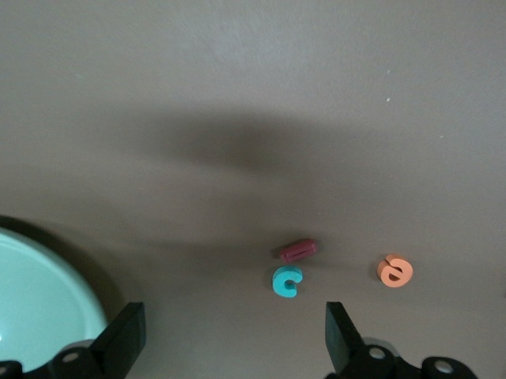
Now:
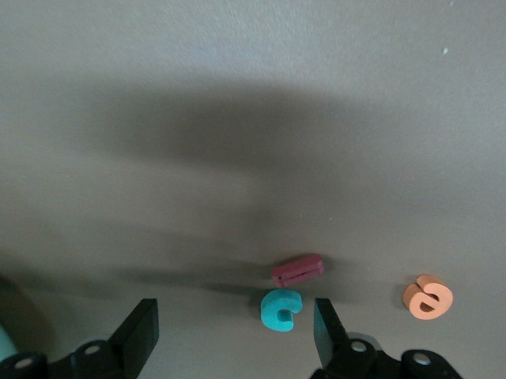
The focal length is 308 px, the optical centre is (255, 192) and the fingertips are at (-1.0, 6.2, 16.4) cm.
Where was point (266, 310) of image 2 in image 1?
[276, 281]
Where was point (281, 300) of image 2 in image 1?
[287, 273]
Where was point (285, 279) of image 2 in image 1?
[289, 257]
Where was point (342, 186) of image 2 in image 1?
[327, 189]
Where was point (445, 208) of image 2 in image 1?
[402, 204]
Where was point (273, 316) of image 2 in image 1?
[281, 285]
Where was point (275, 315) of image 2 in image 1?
[283, 284]
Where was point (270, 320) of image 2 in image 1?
[279, 288]
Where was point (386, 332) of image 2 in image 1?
[365, 298]
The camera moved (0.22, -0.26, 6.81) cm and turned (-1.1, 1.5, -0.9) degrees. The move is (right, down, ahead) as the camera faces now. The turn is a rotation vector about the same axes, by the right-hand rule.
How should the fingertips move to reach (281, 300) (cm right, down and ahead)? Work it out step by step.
Same point in image 1: (287, 273)
Lens distortion: small
With the camera's turn undone = (287, 273) rotated by (1.1, -1.5, 0.9) degrees = (278, 267)
Parallax in y = 267 − 300 = -33 px
Pixels from centre = 267 − 192 = 75 px
Depth = (focal length × move down − pixels from centre × move ahead) / parallax = (308 × (-0.26) − 75 × 6.81) / (-33) = (-80.08 − 510.75) / (-33) = -590.83 / (-33) = 17.9 cm
Right of the camera = (x − centre x) × depth / focal length = (281 − 255) × 17.9 / 308 = 1.5 cm
Down from the camera = (y − centre y) × depth / focal length = (300 − 192) × 17.9 / 308 = 6.3 cm
From the fingertips = (right, down, depth) − fingertips = (1.5, 6.3, 17.9) − (-1.0, 6.2, 16.4) = (2.5, 0.1, 1.5) cm
Between the fingers? maybe
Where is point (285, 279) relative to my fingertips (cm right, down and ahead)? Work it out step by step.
Same point in image 1: (289, 257)
Lens distortion: small
With the camera's turn undone = (289, 257) rotated by (1.1, -1.5, 0.9) degrees = (280, 251)
Parallax in y = 251 − 279 = -28 px
Pixels from centre = 251 − 192 = 59 px
Depth = (focal length × move down − pixels from centre × move ahead) / parallax = (308 × (-0.26) − 59 × 6.81) / (-28) = (-80.08 − 401.79) / (-28) = -481.87 / (-28) = 17.2 cm
Right of the camera = (x − centre x) × depth / focal length = (285 − 255) × 17.2 / 308 = 1.7 cm
Down from the camera = (y − centre y) × depth / focal length = (279 − 192) × 17.2 / 308 = 4.9 cm
From the fingertips = (right, down, depth) − fingertips = (1.7, 4.9, 17.2) − (-1.0, 6.2, 16.4) = (2.7, -1.3, 0.8) cm
Between the fingers? maybe
